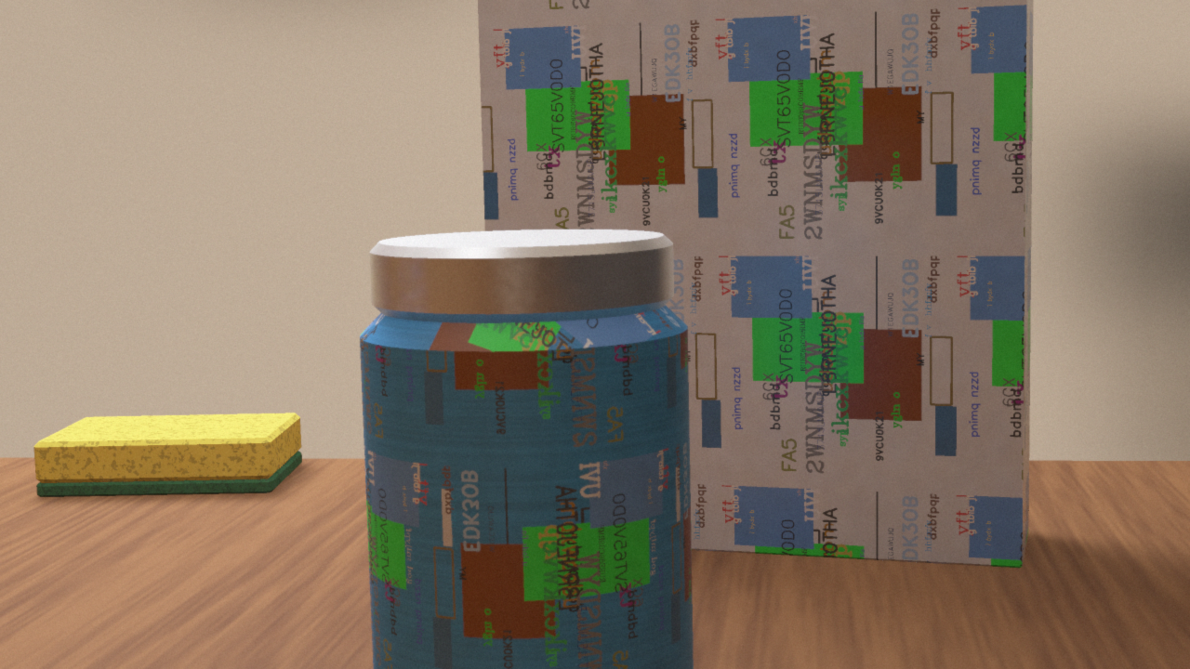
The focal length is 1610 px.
Prompt: What's the camera depth reading for the sponge located at (169, 455) in cm? A rough figure will do. Use a full sentence.
Response: From the lens, the sponge located at (169, 455) is about 69 cm away.

Prompt: Could you check if the jar located at (527, 452) is closer to the camera than 20 cm?
Response: No.

Prompt: Find the depth of the spot at (979, 56). In cm, please. A rough figure will do. Use a full sentence.
Response: The spot at (979, 56) is at a depth of 53 cm.

Prompt: the depth at the spot at (960, 231) in cm? A rough figure will do. Use a full sentence.
Response: The z-distance from the camera to the spot at (960, 231) is 54 cm.

Prompt: What's the camera depth reading for the spot at (632, 210) in cm? A rough figure will do. Use a full sentence.
Response: The z-distance from the camera to the spot at (632, 210) is 57 cm.

Prompt: How much distance separates the camera from the spot at (733, 270) in cm? A rough figure will do. Use a full sentence.
Response: The z-distance from the camera to the spot at (733, 270) is 56 cm.

